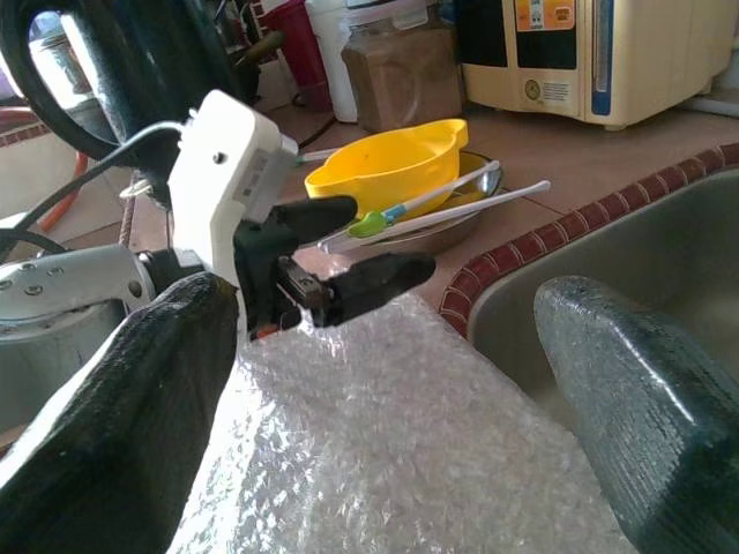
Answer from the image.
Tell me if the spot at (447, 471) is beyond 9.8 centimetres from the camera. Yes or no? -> yes
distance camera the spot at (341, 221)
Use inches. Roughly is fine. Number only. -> 11
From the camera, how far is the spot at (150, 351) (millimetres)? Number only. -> 67
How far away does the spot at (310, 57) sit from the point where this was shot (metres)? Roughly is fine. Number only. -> 0.73
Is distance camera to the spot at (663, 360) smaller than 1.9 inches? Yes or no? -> no
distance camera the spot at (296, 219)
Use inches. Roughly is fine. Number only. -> 10
